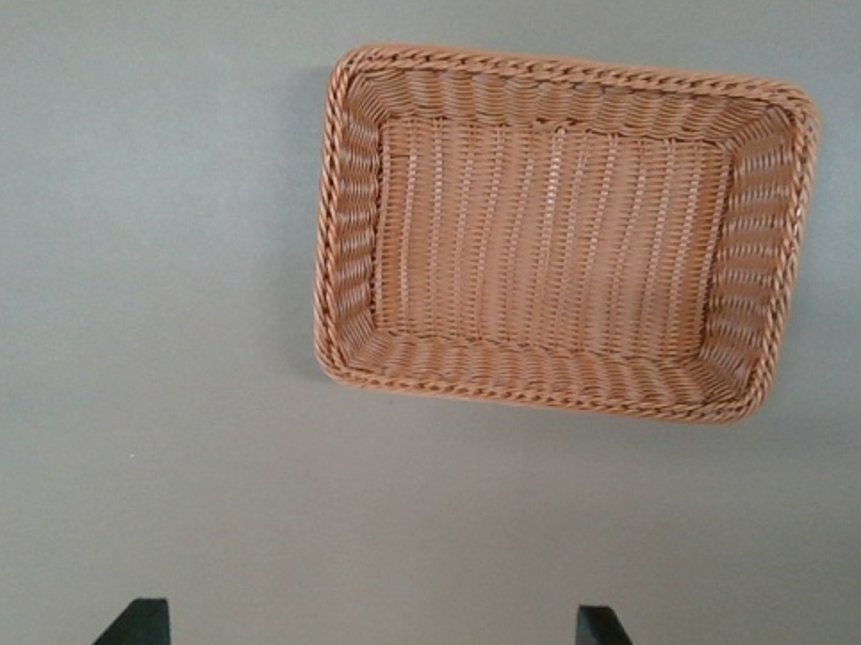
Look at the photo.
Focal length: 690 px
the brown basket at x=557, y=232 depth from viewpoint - 555 millimetres
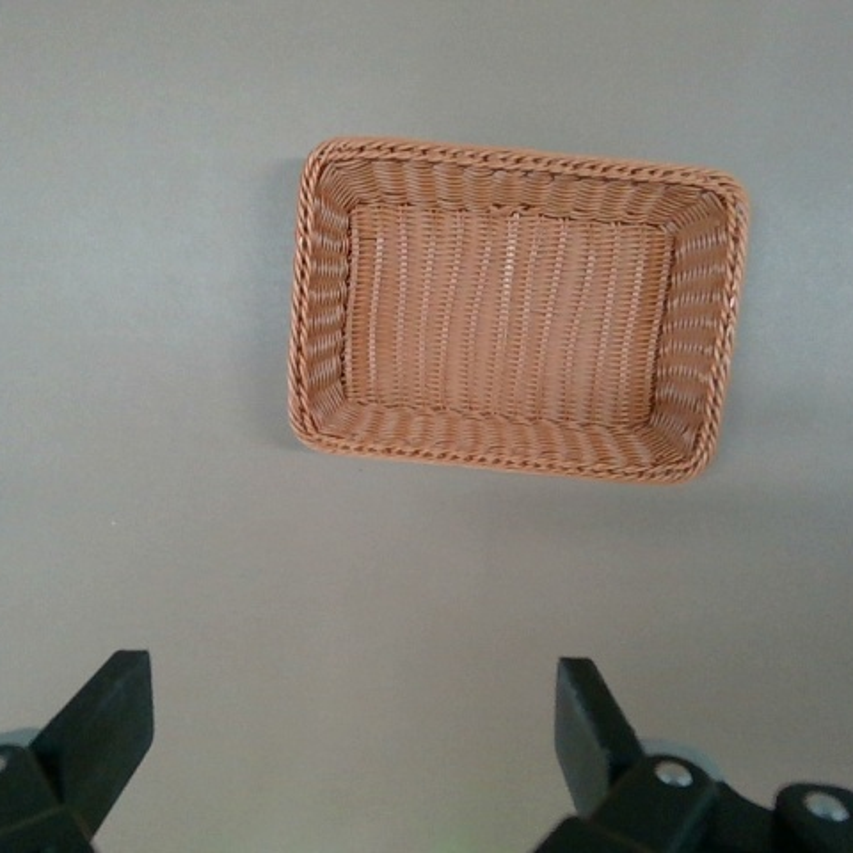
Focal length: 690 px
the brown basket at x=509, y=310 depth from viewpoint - 597 millimetres
